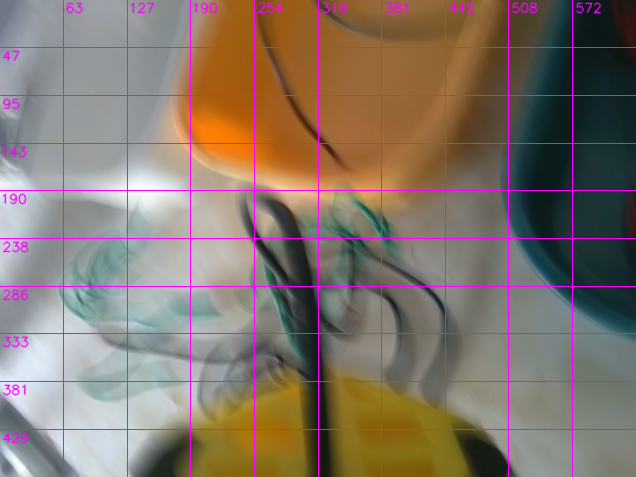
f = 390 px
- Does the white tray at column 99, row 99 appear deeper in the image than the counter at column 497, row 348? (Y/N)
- Y
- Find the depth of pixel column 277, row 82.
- about 274 mm
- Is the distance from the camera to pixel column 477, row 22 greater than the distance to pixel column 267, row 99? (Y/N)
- N
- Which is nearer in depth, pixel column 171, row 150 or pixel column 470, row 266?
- pixel column 470, row 266
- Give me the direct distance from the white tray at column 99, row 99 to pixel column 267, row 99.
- about 176 mm
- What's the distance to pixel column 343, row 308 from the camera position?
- about 218 mm
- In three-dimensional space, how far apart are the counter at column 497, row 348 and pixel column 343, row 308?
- about 80 mm
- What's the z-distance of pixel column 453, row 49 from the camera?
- about 220 mm
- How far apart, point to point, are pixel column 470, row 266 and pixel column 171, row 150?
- about 185 mm
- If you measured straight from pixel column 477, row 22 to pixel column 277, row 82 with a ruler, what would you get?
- about 155 mm
